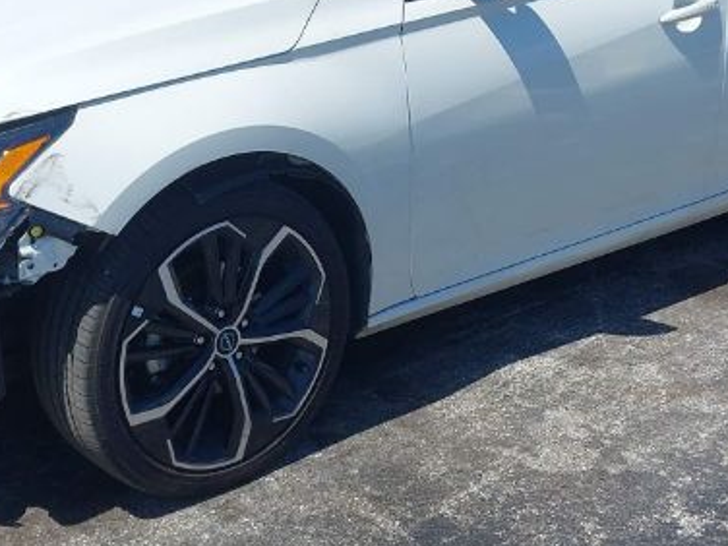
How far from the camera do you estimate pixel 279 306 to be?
3.52m

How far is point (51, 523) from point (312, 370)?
749 mm

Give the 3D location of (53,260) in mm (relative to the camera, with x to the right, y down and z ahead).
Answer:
(-663, -26, 3004)

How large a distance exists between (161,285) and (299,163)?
0.47 metres

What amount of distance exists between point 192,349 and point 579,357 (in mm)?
1457

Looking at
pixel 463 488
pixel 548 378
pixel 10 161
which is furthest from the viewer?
pixel 548 378

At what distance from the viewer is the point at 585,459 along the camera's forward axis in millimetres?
3738

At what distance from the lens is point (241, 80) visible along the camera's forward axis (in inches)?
131

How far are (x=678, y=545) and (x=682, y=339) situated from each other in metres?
1.28

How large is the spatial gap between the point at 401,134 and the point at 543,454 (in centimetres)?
91

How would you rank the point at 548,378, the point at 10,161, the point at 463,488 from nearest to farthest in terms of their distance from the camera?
the point at 10,161 < the point at 463,488 < the point at 548,378

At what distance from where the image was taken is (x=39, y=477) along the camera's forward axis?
359 centimetres

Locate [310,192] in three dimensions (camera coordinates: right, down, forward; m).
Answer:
(-0.13, -0.20, 3.53)

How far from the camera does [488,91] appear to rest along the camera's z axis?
149 inches

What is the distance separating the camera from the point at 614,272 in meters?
5.10

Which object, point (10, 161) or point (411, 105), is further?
point (411, 105)

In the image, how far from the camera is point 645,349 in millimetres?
4458

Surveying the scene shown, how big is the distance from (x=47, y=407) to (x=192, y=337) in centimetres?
37

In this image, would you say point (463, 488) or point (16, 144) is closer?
point (16, 144)

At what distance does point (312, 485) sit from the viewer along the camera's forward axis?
3592 mm

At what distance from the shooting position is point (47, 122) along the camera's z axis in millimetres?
3047

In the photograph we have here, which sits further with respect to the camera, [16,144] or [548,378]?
[548,378]

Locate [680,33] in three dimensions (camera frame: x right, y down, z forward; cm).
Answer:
(94, -72, 430)
